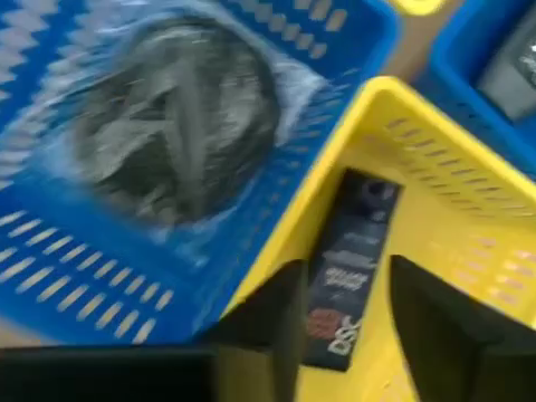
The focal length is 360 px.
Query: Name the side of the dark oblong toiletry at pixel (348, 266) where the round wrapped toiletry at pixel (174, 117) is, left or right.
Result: Left.
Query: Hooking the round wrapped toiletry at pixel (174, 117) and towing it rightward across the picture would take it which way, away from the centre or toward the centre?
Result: Toward the centre.
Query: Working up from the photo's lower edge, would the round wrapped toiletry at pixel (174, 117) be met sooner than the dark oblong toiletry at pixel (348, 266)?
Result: No.
